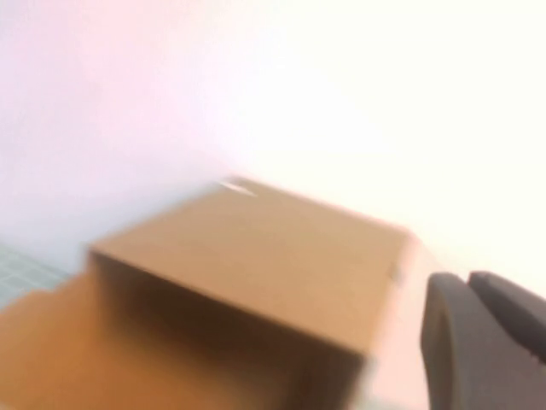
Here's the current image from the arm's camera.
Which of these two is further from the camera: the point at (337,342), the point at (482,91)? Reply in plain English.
For the point at (337,342) versus the point at (482,91), the deeper object is the point at (482,91).
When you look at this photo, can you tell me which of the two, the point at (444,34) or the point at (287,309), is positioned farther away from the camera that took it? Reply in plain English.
Of the point at (444,34) and the point at (287,309), the more distant from the viewpoint is the point at (444,34).
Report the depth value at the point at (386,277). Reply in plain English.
In camera coordinates, the point at (386,277) has a depth of 0.550 metres.
